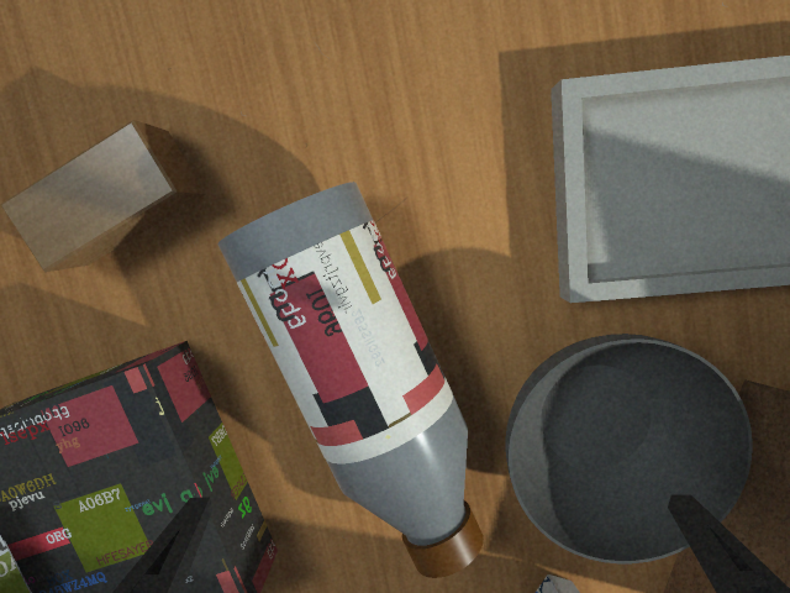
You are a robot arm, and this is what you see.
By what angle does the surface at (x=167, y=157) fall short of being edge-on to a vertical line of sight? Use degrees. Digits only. 0
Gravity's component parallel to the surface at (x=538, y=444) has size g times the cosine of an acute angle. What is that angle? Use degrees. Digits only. 52
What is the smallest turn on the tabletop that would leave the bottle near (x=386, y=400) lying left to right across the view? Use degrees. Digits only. 66
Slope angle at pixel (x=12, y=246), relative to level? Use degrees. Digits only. 0
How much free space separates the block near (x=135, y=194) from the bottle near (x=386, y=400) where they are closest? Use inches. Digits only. 1
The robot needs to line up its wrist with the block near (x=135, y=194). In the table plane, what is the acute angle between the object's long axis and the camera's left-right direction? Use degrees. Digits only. 29
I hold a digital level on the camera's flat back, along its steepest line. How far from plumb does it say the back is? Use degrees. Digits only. 80
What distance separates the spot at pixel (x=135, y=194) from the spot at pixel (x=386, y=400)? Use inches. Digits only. 5
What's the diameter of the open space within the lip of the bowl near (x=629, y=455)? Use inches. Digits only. 3
